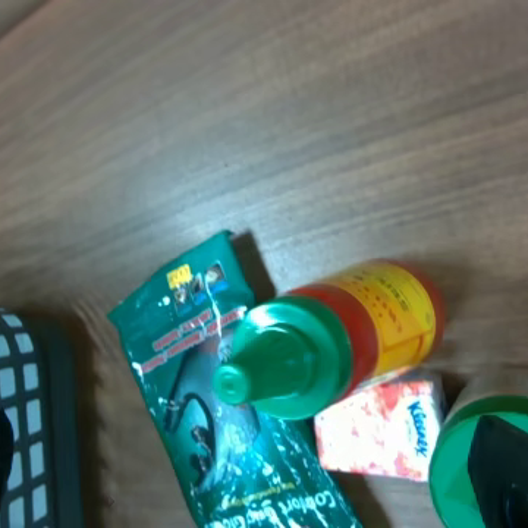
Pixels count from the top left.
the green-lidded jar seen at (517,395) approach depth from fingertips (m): 0.084
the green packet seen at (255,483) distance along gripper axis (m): 0.157
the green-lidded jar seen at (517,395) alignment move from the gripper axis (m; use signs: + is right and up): (+0.114, -0.060)
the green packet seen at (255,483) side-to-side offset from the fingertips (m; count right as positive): +0.010
